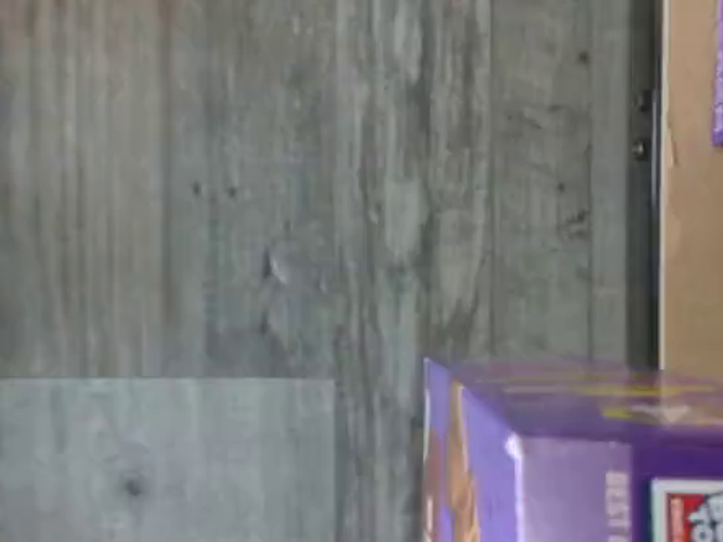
Of the two, the grey floor at 271,205 and pixel 658,277, the one nearest the camera is pixel 658,277.
The Euclidean distance from pixel 20,215 to the grey floor at 271,205 measures 4.6 inches.
The distance separating pixel 429,39 and pixel 658,277 is roughly 6.3 inches.
The camera is separated from pixel 109,191 by 18.6 inches.
In camera coordinates, pixel 407,142 has a depth of 18.5 inches.
From the look of it, pixel 375,524 is 18.4 inches from the camera.
